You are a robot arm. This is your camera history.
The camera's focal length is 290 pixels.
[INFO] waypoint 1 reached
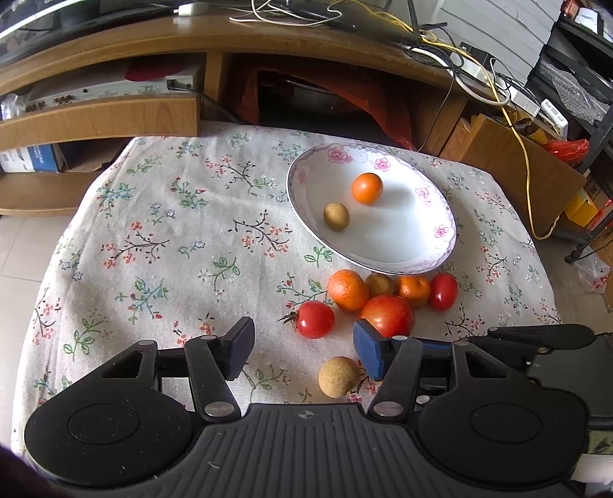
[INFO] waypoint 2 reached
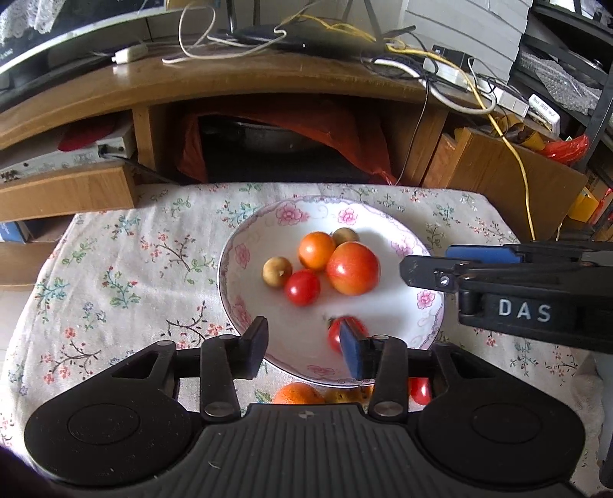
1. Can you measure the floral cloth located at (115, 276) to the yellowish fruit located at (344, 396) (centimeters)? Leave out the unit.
22.1
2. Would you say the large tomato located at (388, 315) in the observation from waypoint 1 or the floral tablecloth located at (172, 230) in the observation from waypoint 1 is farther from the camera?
floral tablecloth
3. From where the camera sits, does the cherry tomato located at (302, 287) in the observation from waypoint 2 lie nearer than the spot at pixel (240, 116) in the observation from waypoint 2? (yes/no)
Yes
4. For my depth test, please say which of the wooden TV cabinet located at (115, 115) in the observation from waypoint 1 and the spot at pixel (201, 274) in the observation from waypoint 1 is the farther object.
wooden TV cabinet located at (115, 115) in the observation from waypoint 1
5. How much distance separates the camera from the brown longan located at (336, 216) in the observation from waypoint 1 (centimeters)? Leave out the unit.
26.3
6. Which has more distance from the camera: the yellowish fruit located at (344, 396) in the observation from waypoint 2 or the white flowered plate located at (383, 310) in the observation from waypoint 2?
white flowered plate
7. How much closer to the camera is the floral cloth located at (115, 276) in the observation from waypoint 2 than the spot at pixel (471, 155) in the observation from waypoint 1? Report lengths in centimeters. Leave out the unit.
19.3
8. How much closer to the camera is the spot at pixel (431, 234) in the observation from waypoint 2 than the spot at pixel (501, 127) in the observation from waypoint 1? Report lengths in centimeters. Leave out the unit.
5.0
